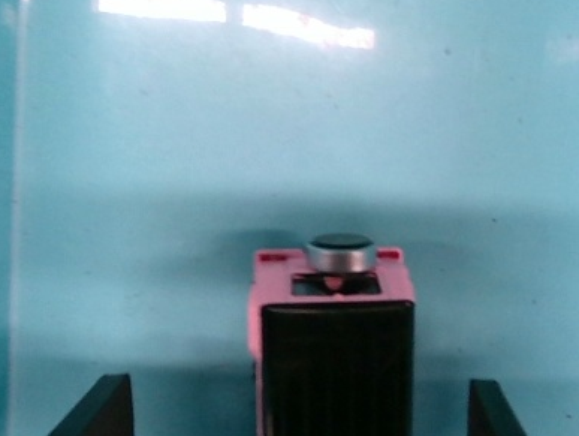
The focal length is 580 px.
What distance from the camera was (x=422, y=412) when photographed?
219 millimetres

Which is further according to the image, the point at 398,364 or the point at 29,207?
the point at 29,207

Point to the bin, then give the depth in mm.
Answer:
(311, 92), 202 mm

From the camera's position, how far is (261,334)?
162 millimetres

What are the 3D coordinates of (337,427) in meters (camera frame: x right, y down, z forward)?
(0.014, 0.058, 0.165)

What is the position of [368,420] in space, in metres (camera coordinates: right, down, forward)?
(0.023, 0.057, 0.164)

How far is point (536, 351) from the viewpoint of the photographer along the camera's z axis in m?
0.217

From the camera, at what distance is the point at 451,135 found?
0.204 metres

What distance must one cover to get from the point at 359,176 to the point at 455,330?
0.225 feet

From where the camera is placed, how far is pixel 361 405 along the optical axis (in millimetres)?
164

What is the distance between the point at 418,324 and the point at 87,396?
0.119 metres

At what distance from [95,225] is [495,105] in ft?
0.486

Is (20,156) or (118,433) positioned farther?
(20,156)

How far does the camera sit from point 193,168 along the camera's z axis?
205 millimetres

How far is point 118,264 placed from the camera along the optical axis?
0.209 meters

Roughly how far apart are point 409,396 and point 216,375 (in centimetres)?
8.0

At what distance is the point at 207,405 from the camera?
219 mm

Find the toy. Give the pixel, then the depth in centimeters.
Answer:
(332, 400), 16.3 centimeters

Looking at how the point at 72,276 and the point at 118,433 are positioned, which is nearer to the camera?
the point at 118,433
